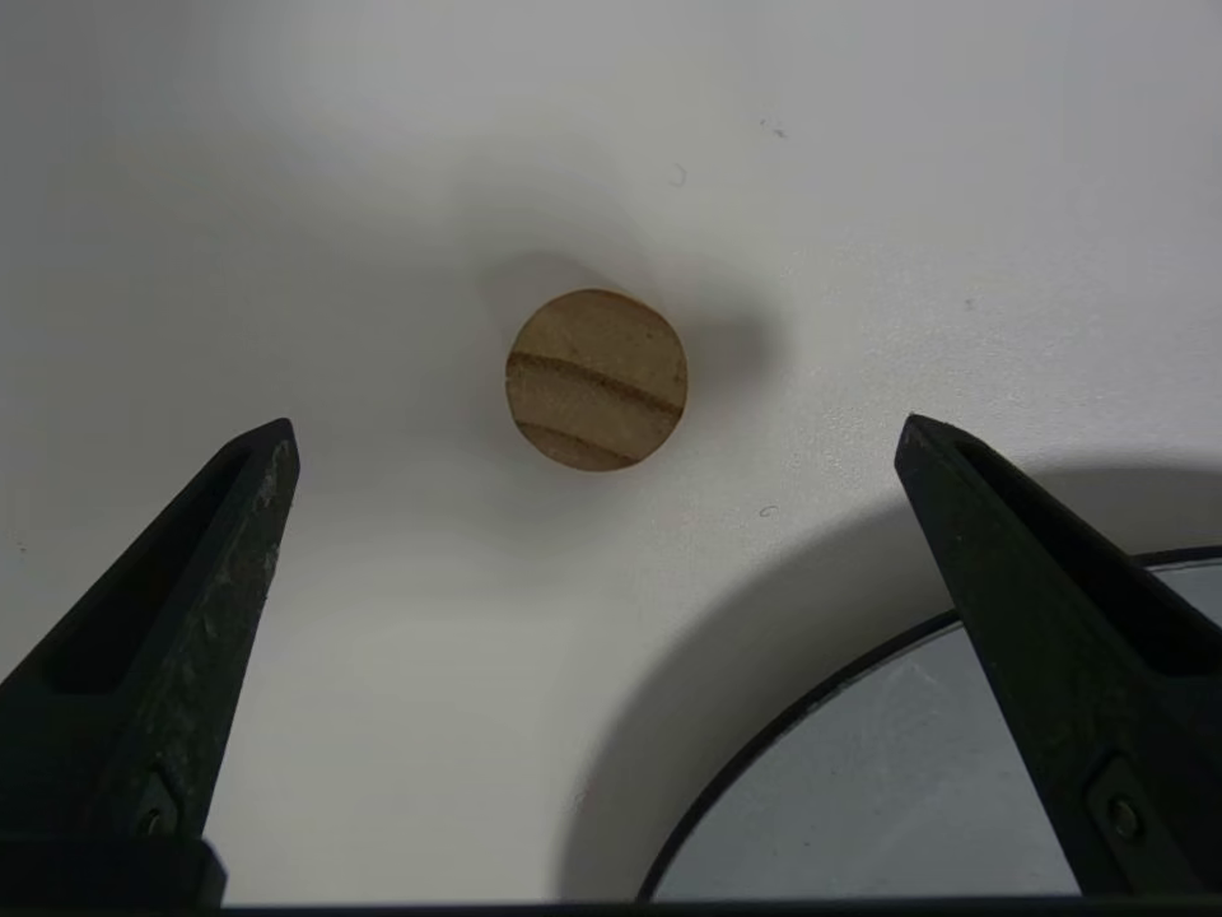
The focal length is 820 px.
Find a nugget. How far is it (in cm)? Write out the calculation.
Location: (596, 380)
Edge pixels: (514, 340), (679, 422)
Size in pixels = sqrt((679 - 514)^2 + (422 - 340)^2) = 184 px
True size ≈ 3.4 cm
Distance from the camera = focal length * true size / size in pixels = 820 * 3.4 / 184 = 15.2 cm
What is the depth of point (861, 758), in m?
0.162
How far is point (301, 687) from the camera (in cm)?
19.0
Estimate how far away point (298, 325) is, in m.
0.173
